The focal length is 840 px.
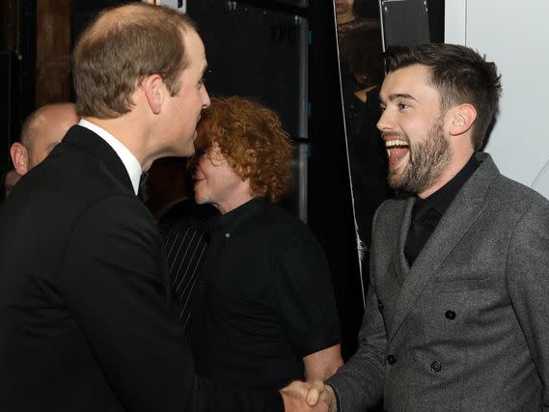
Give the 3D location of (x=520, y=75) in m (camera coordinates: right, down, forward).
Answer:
(0.62, -0.33, 2.14)

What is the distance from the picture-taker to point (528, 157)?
2.13 m

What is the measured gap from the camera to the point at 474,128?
7.06 ft

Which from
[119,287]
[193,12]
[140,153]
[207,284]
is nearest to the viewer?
[119,287]

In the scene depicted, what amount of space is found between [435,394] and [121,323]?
826 millimetres

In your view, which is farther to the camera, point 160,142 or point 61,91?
point 61,91

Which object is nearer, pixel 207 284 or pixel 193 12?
pixel 207 284

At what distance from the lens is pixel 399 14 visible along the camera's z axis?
2.52 m

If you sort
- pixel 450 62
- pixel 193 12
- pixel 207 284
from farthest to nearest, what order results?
pixel 193 12
pixel 207 284
pixel 450 62

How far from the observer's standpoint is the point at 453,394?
6.37 ft

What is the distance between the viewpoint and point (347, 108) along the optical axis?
2.74 m

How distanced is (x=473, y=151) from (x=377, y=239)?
14.0 inches

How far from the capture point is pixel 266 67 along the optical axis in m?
3.54

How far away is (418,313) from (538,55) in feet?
2.35

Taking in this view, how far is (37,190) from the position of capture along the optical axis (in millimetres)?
1546

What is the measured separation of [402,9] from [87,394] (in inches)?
60.4

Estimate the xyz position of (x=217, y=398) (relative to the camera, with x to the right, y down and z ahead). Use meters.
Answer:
(-0.12, 0.40, 1.74)

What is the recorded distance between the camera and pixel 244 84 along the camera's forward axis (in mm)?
3456

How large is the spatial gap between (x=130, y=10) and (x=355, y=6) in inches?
41.8

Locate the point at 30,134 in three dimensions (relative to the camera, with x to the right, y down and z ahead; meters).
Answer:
(-0.85, -0.25, 2.91)

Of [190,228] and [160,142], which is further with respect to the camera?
[190,228]

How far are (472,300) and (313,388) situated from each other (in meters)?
0.52

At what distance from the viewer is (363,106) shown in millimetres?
2707
